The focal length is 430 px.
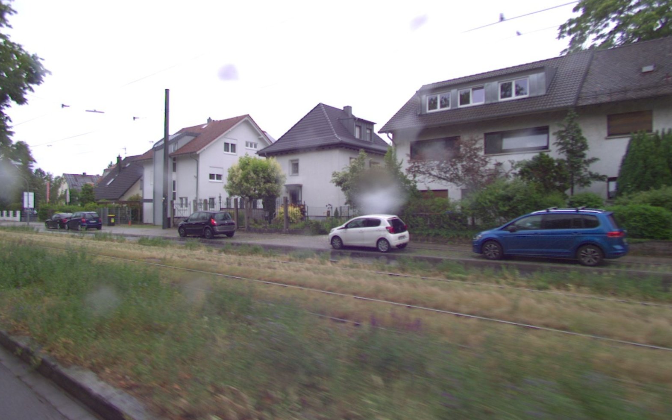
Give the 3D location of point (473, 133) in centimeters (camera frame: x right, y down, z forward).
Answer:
(762, -412, 2435)

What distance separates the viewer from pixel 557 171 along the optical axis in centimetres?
1800

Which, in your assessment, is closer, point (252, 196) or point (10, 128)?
point (10, 128)

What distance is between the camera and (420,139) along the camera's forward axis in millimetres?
26301

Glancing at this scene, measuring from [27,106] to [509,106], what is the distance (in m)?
21.5

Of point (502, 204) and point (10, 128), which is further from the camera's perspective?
point (502, 204)

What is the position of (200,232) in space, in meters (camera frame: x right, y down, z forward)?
(-8.01, 1.29, 24.57)

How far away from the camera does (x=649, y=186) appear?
1707 centimetres

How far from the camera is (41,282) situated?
25.0ft

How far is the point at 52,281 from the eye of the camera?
786 centimetres

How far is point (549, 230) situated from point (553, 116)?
10.4m

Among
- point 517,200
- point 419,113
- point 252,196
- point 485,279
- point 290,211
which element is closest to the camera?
point 485,279

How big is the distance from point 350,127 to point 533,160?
19.0 meters

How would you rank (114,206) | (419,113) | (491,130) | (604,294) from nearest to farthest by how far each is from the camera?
(604,294)
(491,130)
(419,113)
(114,206)

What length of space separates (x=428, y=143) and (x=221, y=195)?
76.8 feet

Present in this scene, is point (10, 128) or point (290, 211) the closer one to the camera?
point (10, 128)

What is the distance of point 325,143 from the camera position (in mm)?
33762

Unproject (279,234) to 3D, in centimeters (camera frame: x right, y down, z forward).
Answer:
(-360, 149, 2650)

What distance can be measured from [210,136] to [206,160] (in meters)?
3.58

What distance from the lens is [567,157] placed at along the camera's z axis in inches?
849

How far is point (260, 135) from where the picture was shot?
150ft

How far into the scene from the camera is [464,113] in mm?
24472

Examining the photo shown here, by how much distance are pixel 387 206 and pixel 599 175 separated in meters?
9.33
